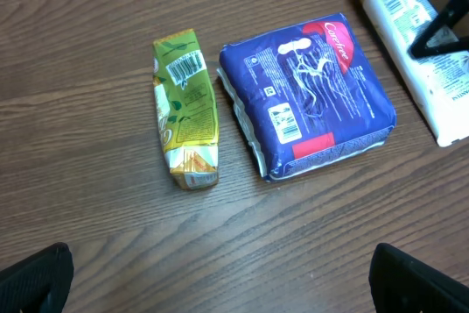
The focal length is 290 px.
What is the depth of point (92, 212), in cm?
26.2
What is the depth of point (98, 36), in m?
0.316
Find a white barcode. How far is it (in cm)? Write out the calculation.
Pixel: (282, 115)
Edges: (278, 105), (292, 140)
Span in pixels = √((292 - 278)² + (140 - 105)²) = 38 px
Actual span ≈ 3.2 cm
Depth = focal length × actual span / span in pixels = 290 × 3.2 / 38 = 24.4 cm
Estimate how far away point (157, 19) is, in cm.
32.6
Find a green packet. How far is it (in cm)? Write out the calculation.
Pixel: (185, 96)
Edges: (177, 33), (195, 187)
Span in pixels = √((195 - 177)² + (187 - 33)²) = 155 px
Actual span ≈ 13.5 cm
Depth = focal length × actual span / span in pixels = 290 × 13.5 / 155 = 25.3 cm
